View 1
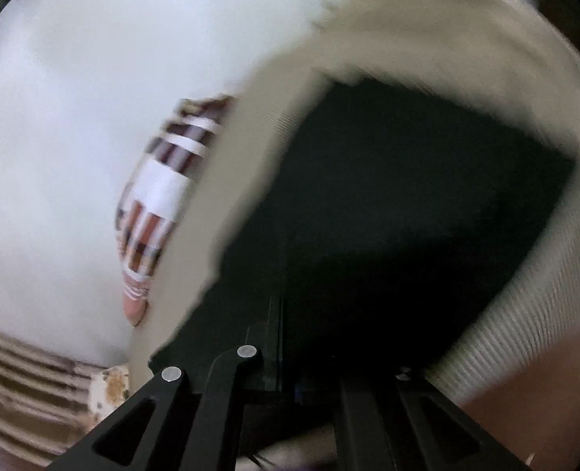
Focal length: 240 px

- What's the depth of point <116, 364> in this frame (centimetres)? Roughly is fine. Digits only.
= 101
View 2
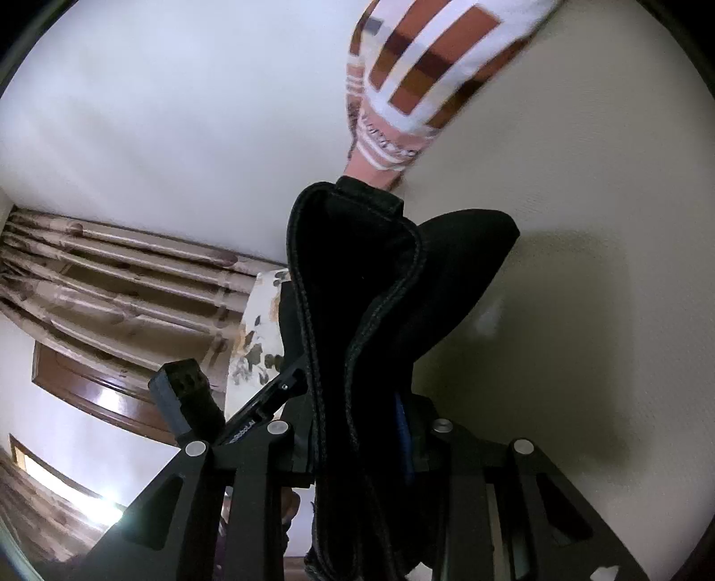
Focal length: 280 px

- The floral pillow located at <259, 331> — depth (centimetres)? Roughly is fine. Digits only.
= 89
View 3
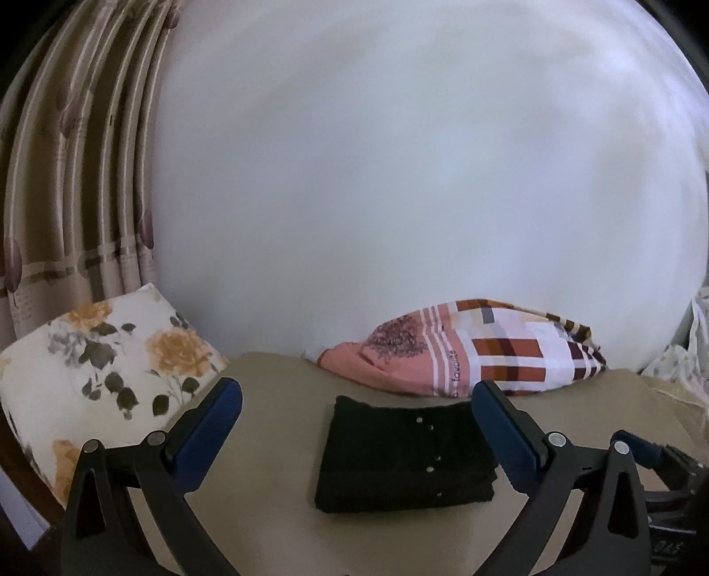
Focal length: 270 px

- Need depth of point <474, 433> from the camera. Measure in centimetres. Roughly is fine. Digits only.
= 36
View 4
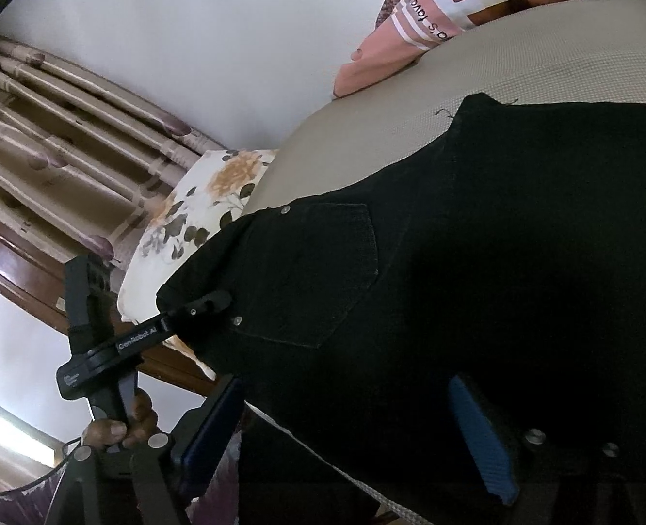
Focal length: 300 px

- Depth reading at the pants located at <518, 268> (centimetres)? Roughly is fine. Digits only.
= 11
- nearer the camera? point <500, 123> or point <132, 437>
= point <500, 123>
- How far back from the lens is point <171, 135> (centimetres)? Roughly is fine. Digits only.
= 101
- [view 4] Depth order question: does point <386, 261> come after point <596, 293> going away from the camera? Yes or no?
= yes
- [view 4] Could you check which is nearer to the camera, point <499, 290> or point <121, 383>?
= point <499, 290>
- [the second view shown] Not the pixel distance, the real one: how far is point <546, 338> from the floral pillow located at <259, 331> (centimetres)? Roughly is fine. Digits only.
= 88
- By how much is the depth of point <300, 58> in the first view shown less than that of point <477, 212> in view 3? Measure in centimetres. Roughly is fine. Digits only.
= 32
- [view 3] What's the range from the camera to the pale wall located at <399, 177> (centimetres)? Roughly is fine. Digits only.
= 63
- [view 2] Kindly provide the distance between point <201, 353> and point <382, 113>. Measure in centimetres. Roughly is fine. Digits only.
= 117
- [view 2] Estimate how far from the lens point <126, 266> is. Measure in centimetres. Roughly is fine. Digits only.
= 96
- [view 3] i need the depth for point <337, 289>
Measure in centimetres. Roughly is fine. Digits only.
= 75
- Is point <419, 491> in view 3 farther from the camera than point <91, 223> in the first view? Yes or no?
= no
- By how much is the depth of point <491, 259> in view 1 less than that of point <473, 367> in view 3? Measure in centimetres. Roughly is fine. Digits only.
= 44
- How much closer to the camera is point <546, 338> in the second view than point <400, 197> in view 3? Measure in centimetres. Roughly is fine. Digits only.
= 51
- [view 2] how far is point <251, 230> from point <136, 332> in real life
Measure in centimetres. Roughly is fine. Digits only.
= 74
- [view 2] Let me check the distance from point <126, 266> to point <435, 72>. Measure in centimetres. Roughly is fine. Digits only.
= 140
